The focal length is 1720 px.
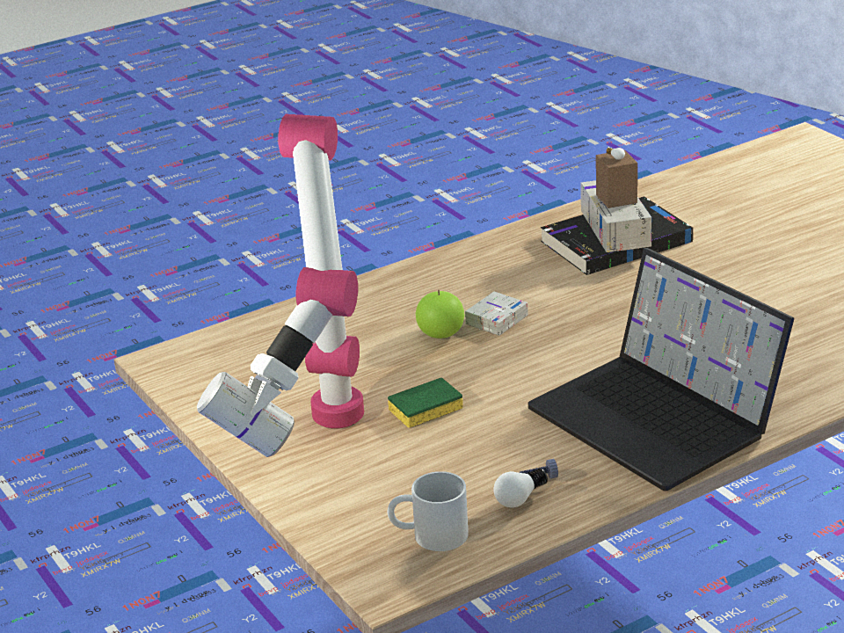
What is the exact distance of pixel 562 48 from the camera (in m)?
6.560

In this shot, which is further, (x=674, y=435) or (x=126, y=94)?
(x=126, y=94)

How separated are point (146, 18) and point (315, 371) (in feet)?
15.435

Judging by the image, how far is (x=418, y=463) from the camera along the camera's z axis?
2627 mm

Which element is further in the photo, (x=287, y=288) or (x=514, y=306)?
(x=287, y=288)

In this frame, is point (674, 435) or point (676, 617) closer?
point (674, 435)

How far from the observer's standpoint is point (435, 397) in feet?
8.980

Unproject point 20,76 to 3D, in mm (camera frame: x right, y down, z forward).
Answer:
(-1546, -923, 6609)

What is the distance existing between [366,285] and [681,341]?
25.80 inches

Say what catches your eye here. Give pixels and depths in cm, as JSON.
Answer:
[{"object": "mug", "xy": [436, 511], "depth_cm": 240.1}, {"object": "laptop", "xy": [678, 377], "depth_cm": 274.8}]

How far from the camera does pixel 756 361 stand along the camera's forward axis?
2.621 meters

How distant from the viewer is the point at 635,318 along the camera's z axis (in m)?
2.809

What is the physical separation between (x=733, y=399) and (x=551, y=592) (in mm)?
1211

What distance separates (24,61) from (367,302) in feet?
13.373

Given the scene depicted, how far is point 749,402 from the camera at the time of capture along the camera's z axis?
263.9 cm

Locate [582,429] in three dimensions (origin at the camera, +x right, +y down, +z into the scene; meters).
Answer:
(0.249, 0.175, 2.662)

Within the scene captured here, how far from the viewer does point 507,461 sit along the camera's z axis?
2.620 metres

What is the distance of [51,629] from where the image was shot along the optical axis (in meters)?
3.741
